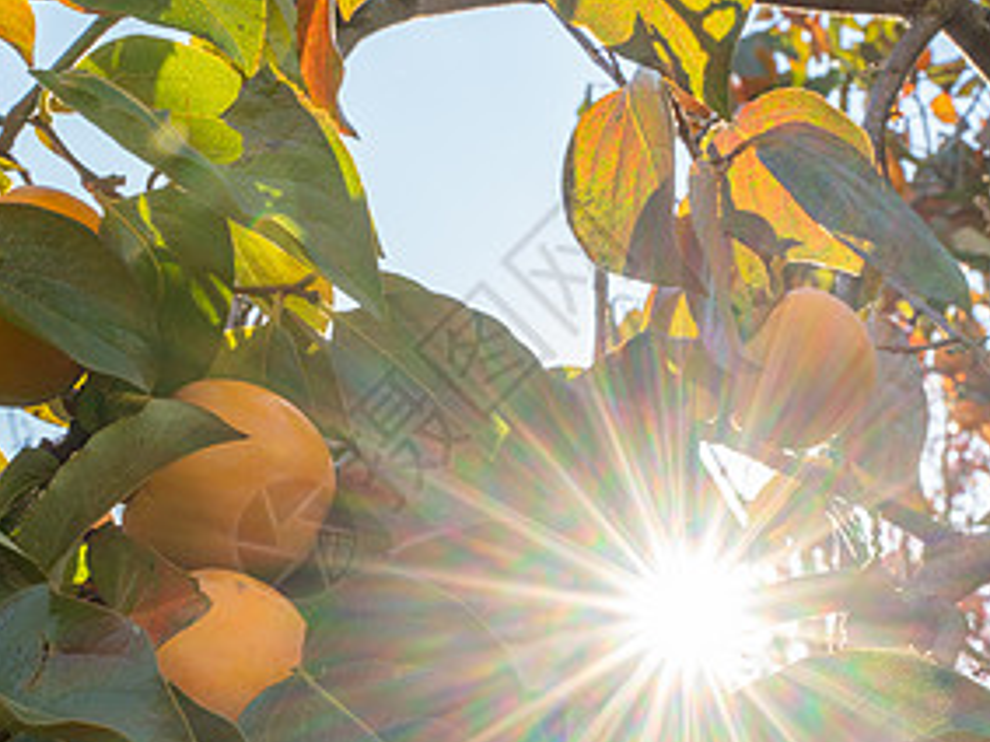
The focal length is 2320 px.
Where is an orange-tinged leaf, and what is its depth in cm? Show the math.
Pixel: (627, 183)
Opposite edges: (620, 89), (631, 274)
Apparent span = √((631 − 620)² + (274 − 89)²) = 185 px
Actual span ≈ 7.2 cm
Depth = focal length × actual span ÷ apparent span = 2320 × 7.2 ÷ 185 = 90.3 cm
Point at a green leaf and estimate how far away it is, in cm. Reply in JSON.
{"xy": [869, 719], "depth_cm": 70.6}
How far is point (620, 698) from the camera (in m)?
0.716
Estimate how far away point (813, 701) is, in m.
0.714
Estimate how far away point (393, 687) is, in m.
0.683
